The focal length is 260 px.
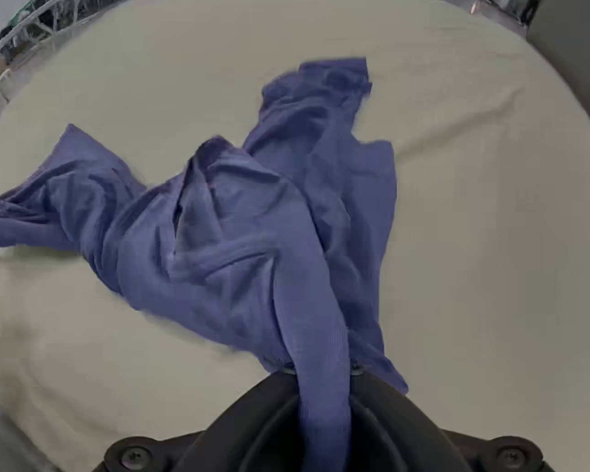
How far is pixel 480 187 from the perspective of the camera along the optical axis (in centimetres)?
23.1

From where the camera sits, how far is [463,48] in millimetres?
383

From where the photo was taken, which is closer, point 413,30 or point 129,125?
point 129,125

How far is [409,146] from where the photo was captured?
0.242 metres

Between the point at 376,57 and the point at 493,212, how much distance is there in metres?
0.297

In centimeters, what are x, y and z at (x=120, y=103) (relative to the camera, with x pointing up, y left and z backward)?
(20.3, 27.4, -30.9)

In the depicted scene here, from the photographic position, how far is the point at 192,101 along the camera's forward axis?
29.3 cm

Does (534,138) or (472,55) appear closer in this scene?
(534,138)

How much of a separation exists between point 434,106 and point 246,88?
0.249 meters

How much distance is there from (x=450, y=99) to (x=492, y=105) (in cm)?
9.3

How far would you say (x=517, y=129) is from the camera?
276 mm

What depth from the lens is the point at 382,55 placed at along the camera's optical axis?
1.105 ft

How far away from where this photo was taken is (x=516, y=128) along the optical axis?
277 millimetres

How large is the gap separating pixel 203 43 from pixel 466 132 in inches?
18.07

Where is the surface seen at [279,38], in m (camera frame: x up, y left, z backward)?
(0.340, 0.035, -0.362)

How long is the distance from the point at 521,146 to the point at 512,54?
19.39 inches

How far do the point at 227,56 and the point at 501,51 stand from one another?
0.691 meters

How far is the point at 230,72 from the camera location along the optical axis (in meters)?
0.317

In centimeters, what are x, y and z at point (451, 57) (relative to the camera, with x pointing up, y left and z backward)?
(34.9, -28.8, -35.6)

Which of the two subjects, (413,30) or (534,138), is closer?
(534,138)

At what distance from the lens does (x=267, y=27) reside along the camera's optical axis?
38.5 centimetres
